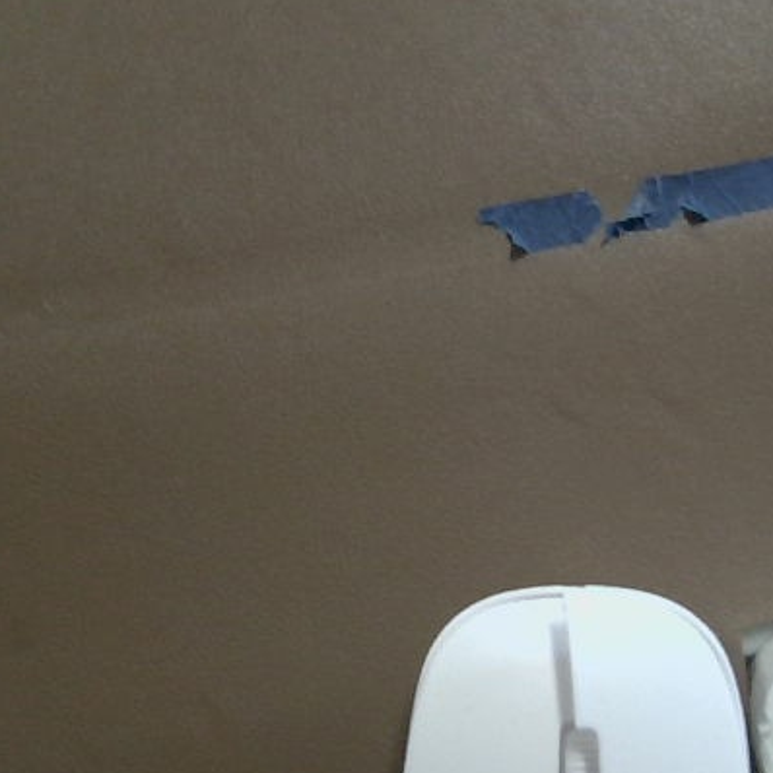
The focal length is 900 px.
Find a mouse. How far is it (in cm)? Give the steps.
Position in the image: (577, 756)
Endpoints: (406, 748), (746, 748)
Size in the image = 746 - 406 = 340 px
True size ≈ 5.4 cm
Depth = focal length · true size / size in the image = 900 · 5.4 / 340 = 14.3 cm
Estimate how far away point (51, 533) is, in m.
0.163
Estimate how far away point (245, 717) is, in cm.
16.1
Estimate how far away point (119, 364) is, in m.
0.166
